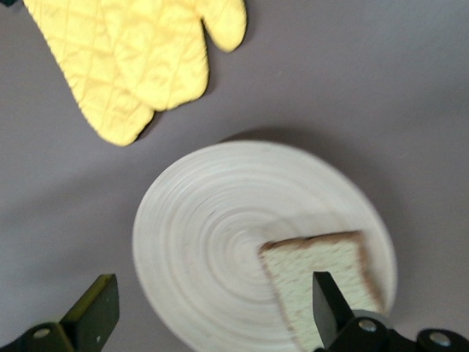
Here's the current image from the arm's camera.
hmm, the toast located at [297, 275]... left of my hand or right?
Easy: right.

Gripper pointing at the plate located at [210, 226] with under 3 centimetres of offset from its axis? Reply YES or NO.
NO

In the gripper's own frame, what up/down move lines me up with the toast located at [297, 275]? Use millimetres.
In the gripper's own frame, the vertical correction needed to align with the toast located at [297, 275] is 90 millimetres down.

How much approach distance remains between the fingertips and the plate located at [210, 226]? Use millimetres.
That'd be 230 millimetres.

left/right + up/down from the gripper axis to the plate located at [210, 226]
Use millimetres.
You'd move 20 millimetres to the left and 49 millimetres down.

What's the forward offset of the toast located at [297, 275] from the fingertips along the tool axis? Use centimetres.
18.6 centimetres in the pointing direction.

